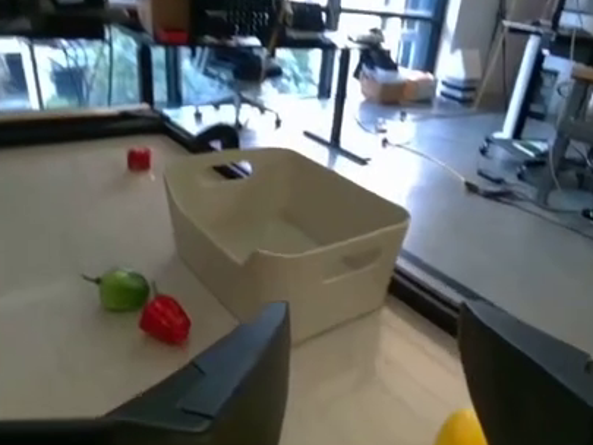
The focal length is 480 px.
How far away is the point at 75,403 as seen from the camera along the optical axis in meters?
0.289

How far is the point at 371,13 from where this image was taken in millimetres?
4664

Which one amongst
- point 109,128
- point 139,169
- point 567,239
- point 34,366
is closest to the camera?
point 34,366

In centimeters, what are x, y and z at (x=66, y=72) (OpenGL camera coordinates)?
(-145.0, 95.1, -317.6)

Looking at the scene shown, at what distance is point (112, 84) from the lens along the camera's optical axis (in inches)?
126.59

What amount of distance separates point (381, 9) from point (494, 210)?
2823 millimetres

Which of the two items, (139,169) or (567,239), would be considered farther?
(567,239)

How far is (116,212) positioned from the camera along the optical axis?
51.2 centimetres

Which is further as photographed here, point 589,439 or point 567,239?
point 567,239

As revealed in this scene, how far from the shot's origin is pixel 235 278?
343mm

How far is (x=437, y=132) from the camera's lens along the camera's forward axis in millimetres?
4195

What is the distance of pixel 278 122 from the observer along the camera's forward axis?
391.6cm

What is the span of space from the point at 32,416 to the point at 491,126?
4841 millimetres

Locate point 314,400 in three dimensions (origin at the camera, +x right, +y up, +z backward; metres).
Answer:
(0.012, -0.114, -0.301)

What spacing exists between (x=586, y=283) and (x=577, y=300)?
0.191m

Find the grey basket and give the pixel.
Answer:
(286,253)

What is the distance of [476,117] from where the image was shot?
486.1cm

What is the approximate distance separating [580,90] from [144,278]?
9.970 ft
